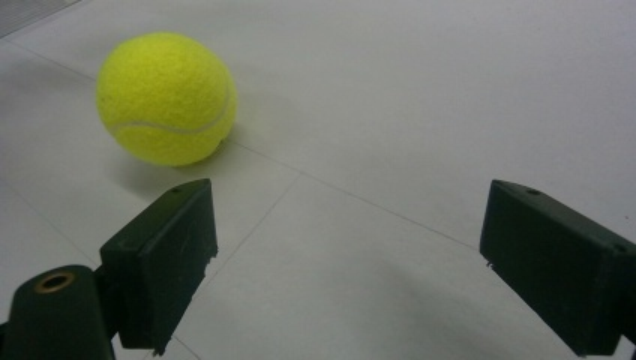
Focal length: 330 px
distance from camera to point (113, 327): 6.3 centimetres.
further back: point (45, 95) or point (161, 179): Point (45, 95).
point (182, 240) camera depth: 7.5 centimetres.
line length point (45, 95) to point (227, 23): 15.9 centimetres.
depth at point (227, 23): 29.8 centimetres.
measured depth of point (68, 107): 24.2 centimetres.
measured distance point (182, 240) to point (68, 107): 23.7 centimetres.
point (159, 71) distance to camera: 14.2 centimetres.
